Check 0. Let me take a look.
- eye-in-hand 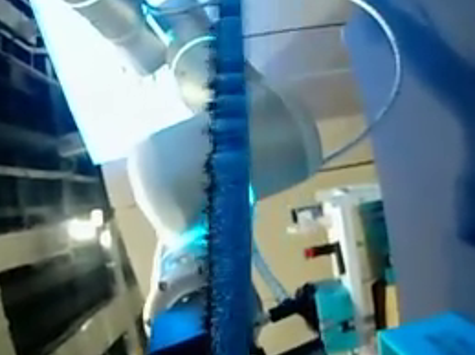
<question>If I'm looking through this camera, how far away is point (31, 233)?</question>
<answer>4.83 meters or so.</answer>
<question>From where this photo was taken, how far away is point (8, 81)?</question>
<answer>It's roughly 4.78 meters from the lens.</answer>
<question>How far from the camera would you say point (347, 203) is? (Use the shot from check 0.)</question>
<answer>Around 1.67 meters.</answer>
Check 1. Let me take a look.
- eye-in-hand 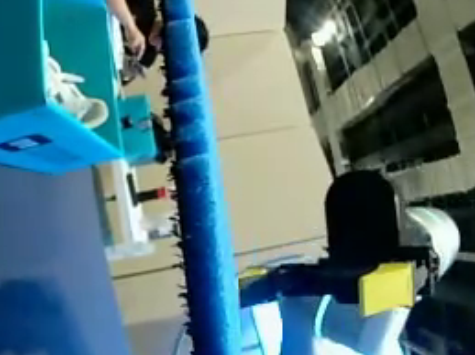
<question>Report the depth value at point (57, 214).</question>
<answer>It's about 0.63 meters away.</answer>
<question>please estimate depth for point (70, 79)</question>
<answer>I'd say 0.48 meters.</answer>
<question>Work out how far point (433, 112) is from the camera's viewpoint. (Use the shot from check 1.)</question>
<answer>Maybe 4.99 meters.</answer>
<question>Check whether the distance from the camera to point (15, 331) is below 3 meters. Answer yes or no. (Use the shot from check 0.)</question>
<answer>No</answer>
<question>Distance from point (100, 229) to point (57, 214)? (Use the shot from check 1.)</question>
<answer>Close to 0.28 meters.</answer>
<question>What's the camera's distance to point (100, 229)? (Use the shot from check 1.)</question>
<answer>Point (100, 229) sits about 0.90 meters away.</answer>
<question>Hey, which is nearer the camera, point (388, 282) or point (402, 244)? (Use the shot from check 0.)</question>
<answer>Pretty sure it's point (402, 244).</answer>
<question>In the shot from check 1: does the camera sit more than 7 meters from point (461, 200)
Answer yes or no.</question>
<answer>No</answer>
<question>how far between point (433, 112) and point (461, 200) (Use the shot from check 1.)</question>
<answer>1.30 meters</answer>
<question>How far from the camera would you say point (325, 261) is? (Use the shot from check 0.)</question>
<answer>About 2.24 meters.</answer>
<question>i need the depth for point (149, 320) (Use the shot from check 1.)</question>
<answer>Its depth is about 2.07 meters.</answer>
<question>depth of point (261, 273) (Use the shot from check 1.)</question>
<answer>It's 0.27 meters away.</answer>
